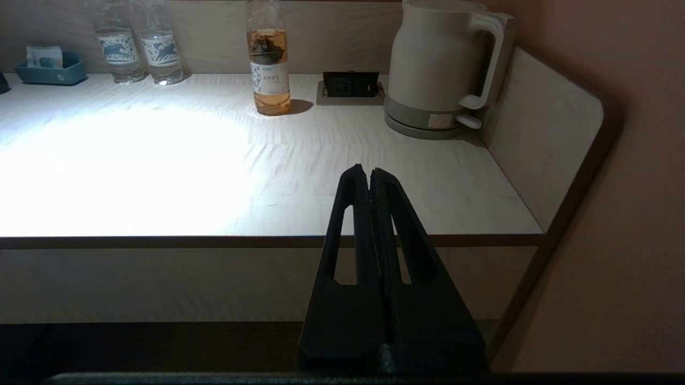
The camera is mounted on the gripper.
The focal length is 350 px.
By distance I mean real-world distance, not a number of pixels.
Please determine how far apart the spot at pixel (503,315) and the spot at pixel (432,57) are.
around 0.379 metres
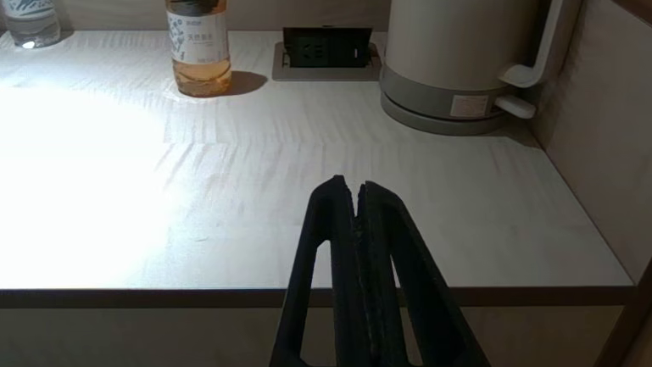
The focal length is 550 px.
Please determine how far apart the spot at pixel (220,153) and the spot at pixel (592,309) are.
around 0.345 metres
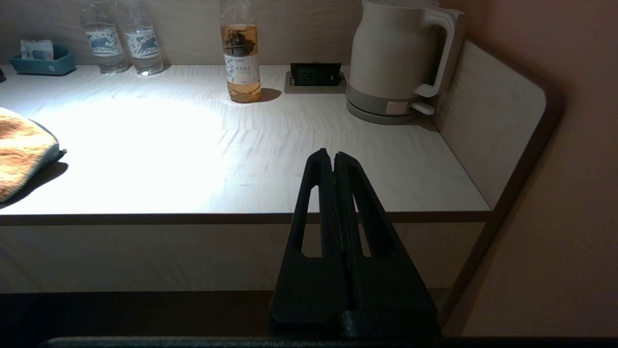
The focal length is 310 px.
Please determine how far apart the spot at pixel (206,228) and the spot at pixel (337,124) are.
around 0.285 metres
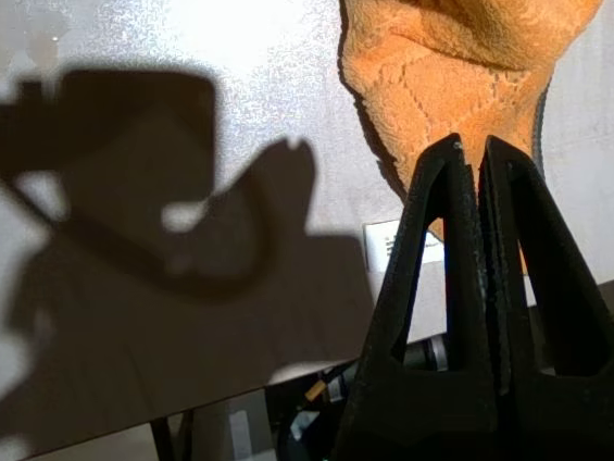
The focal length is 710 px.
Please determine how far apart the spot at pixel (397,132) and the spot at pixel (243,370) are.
around 0.123 metres
